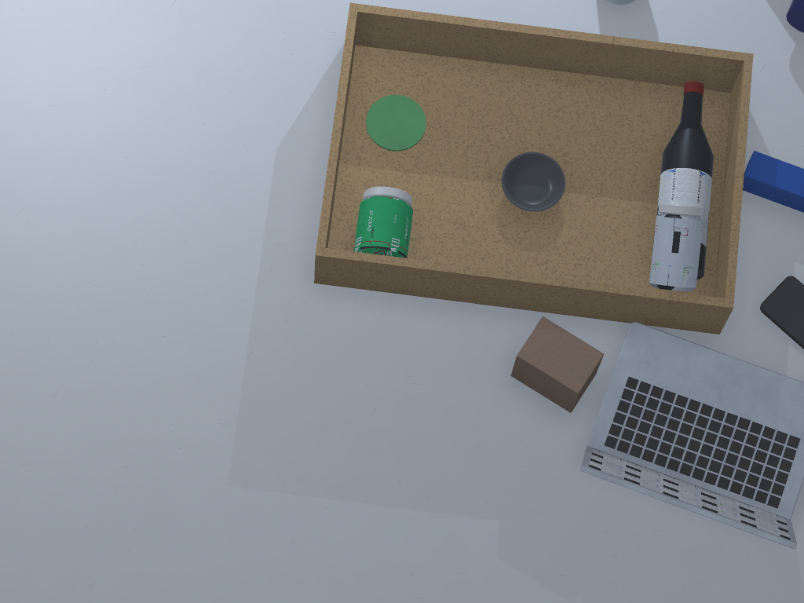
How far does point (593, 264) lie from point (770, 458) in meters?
0.387

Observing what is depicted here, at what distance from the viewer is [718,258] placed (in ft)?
12.205

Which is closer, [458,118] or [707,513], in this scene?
[707,513]

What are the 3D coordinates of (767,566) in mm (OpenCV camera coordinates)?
(520, 377, 3581)

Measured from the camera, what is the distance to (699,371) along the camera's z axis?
12.006ft

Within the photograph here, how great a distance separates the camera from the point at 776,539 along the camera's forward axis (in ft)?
11.182

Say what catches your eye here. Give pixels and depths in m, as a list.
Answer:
- coaster (396, 122): 3.772 m
- laptop (702, 433): 3.628 m

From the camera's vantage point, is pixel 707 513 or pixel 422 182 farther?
pixel 422 182

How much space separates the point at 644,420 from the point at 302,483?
1.644 feet

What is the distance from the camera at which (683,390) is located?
364.9 cm

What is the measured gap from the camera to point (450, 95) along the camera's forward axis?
12.450ft

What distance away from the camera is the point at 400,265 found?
3.577m

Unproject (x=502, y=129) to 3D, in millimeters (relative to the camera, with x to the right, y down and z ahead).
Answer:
(152, -258, 3780)

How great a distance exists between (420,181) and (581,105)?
27.5cm

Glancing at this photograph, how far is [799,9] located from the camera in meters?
3.776

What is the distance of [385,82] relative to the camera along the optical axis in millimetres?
3796

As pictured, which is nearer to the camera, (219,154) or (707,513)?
(707,513)

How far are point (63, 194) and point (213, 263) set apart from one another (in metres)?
0.247
